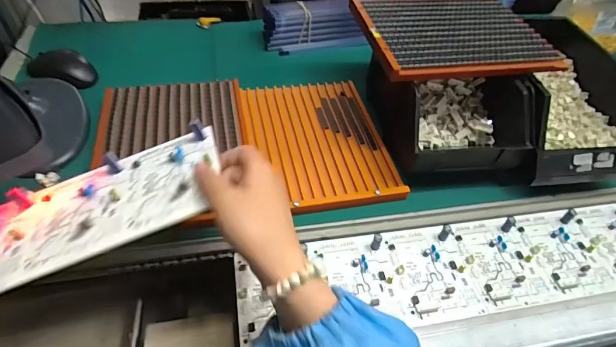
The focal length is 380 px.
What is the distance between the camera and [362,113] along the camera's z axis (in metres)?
0.563

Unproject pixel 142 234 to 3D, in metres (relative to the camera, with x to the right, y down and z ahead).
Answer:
(-0.131, 0.048, 0.300)

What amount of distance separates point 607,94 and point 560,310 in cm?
31.3

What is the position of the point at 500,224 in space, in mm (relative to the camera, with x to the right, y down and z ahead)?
(236, 63, 464)

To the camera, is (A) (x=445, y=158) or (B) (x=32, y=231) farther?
(A) (x=445, y=158)

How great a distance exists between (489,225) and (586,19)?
1.536 ft

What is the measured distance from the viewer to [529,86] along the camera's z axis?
45.8cm

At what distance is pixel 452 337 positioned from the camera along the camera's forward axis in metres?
0.362

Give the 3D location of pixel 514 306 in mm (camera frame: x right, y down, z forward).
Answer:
(218, 140, 398)

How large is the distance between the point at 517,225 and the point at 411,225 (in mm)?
136

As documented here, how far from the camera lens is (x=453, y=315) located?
38.6 centimetres

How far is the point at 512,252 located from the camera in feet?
1.458

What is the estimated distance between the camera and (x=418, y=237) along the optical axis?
1.481 ft

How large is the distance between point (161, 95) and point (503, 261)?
491 millimetres

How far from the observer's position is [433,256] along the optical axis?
43.1 centimetres

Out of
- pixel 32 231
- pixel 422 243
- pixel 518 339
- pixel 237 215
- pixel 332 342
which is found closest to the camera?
pixel 332 342

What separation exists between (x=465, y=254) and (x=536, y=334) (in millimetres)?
103

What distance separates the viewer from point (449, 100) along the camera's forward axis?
1.710ft

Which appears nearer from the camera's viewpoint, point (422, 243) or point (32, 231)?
point (32, 231)

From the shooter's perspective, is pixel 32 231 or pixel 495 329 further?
pixel 495 329

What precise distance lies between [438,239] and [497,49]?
25.4cm

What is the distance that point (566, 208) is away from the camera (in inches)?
19.18

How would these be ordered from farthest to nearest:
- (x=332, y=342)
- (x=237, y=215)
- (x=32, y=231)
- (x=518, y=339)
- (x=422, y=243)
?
(x=422, y=243) > (x=518, y=339) > (x=32, y=231) > (x=237, y=215) > (x=332, y=342)
